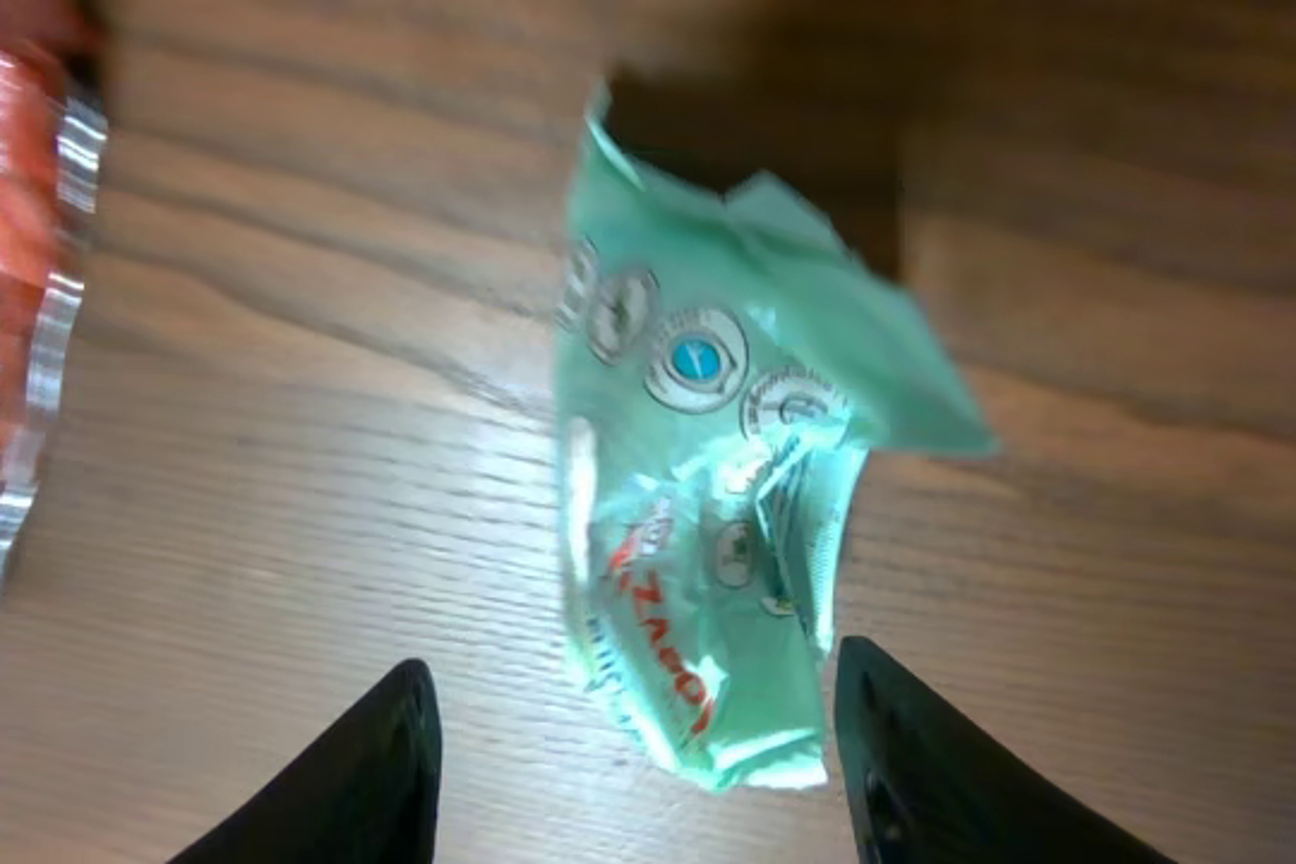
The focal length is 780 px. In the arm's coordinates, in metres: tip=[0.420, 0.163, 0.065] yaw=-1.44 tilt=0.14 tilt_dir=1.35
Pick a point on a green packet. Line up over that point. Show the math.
Green packet: at (723, 519)
Going straight down, the gripper lands at: (631, 619)
Error right in the image ≈ 0.013 m
Error up in the image ≈ 0.012 m
Image right, in the arm's axes = (cos(yaw), sin(yaw)) = (cos(-1.44), sin(-1.44)) = (0.130, -0.991)
Image up, in the arm's axes = (-sin(yaw), cos(yaw)) = (0.991, 0.130)
Move = error right * image right + error up * image up = 0.013 * (0.130, -0.991) + 0.012 * (0.991, 0.130) = (0.014, -0.011) m
Target = tip + move = (0.420, 0.163) + (0.014, -0.011) = (0.434, 0.152) m
Length of the move = sqrt(0.014^2 + (-0.011)^2) = 0.018 m
Lined up already (within 0.02 m)? 0.018 < 0.02, so yes
